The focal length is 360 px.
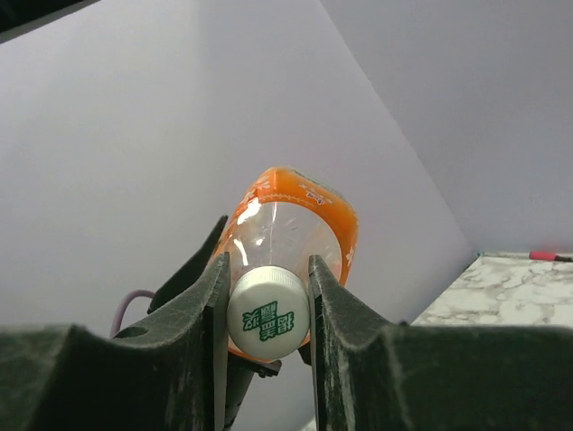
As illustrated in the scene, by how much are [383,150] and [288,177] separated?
70.5 cm

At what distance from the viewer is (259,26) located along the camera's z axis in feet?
2.56

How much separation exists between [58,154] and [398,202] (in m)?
0.72

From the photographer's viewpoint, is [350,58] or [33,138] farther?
[350,58]

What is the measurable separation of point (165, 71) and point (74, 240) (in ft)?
1.22

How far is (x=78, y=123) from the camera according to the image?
0.66m

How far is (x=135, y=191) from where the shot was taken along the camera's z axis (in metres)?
0.68

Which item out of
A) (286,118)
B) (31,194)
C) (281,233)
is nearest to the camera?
(281,233)

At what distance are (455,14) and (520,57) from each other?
0.14 meters

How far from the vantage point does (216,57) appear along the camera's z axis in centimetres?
74.6

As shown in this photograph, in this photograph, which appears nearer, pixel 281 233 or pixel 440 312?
pixel 281 233

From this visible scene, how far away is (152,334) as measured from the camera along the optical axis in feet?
0.24

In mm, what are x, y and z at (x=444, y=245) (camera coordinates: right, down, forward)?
(399, 77, 890)

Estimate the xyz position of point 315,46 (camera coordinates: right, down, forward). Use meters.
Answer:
(0.068, -0.390, 0.818)

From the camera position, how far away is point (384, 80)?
836 millimetres

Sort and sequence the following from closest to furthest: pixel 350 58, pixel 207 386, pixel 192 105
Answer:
1. pixel 207 386
2. pixel 192 105
3. pixel 350 58

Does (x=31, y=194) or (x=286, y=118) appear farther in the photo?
(x=286, y=118)

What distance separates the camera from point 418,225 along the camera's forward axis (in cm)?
87.0

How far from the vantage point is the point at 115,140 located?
26.59 inches

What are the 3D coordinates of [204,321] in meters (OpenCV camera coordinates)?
(-0.021, 0.028, 0.092)

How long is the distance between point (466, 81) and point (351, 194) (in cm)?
32.1

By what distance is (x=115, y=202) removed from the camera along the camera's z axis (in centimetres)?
66.8

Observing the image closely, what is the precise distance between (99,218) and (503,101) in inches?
30.34
